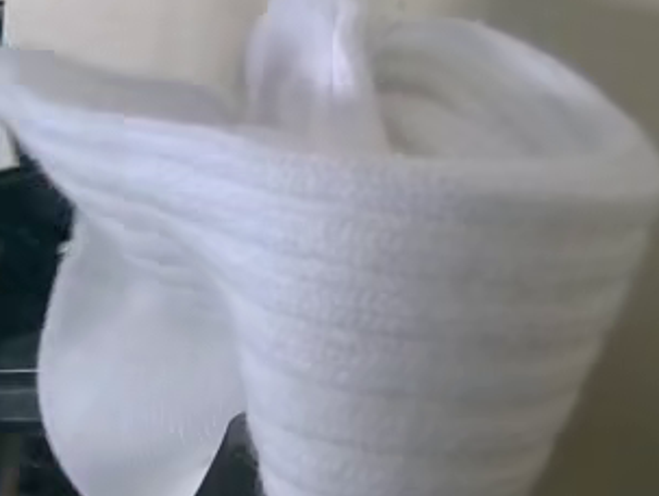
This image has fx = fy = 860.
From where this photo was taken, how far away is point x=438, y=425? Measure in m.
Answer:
0.055 m
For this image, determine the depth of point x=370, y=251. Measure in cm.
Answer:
5.3 cm
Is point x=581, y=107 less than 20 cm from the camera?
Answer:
Yep
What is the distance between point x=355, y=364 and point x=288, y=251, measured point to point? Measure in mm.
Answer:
9 mm
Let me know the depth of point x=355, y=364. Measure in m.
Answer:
0.054 m
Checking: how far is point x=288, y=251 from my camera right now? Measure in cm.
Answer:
5.5 cm
